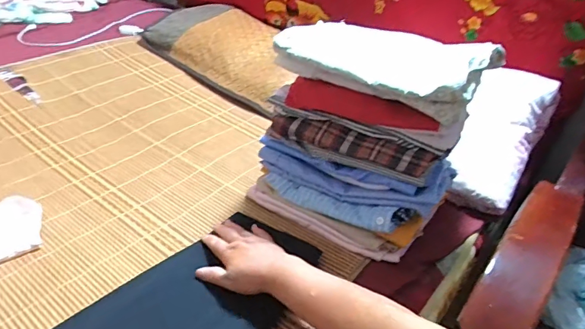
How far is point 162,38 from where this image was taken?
3.997 feet

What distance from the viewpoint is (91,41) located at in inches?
49.03

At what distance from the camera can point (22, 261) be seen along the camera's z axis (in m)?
0.601

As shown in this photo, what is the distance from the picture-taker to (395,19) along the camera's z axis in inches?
43.22

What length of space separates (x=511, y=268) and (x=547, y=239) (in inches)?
2.31

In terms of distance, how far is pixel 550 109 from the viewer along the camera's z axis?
0.886m

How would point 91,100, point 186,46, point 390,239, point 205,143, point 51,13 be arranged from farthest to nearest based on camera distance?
point 51,13 → point 186,46 → point 91,100 → point 205,143 → point 390,239

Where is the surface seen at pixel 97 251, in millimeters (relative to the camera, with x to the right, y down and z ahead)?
(-284, 127, 638)

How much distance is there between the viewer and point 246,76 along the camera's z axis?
1.076 meters

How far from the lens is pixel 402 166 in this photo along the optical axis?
0.611 m

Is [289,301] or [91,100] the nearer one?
[289,301]

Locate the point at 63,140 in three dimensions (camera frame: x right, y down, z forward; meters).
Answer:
(-0.457, -0.048, 0.870)

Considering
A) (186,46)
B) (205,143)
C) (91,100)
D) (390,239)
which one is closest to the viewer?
(390,239)

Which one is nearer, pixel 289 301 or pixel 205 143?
pixel 289 301

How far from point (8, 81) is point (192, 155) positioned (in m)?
0.502

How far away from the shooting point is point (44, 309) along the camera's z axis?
550mm

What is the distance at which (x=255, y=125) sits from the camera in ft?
3.209

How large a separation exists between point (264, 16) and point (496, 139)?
779 mm

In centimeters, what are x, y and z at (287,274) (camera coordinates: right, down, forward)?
(-0.6, 13.0, 51.3)

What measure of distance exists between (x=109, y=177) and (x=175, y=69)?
46.0 centimetres

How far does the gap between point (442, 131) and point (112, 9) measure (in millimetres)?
1238

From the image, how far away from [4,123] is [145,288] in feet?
1.786

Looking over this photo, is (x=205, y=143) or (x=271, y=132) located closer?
(x=271, y=132)
